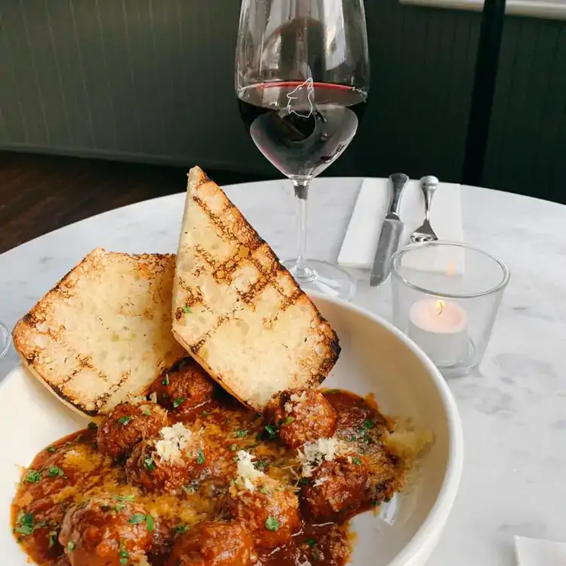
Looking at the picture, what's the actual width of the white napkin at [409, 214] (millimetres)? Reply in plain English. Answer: The white napkin at [409, 214] is roughly 93 millimetres across.
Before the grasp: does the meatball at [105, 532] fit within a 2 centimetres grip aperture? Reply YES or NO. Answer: NO
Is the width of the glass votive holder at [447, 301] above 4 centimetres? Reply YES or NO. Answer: YES
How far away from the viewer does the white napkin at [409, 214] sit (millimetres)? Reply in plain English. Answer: In this image, the depth of the white napkin at [409, 214] is roughly 813 millimetres.
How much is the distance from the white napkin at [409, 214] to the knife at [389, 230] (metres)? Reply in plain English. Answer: The distance of the white napkin at [409, 214] from the knife at [389, 230] is about 0.049 metres.
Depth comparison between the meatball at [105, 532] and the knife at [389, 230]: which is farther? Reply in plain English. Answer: Of the meatball at [105, 532] and the knife at [389, 230], the one farther from the camera is the knife.
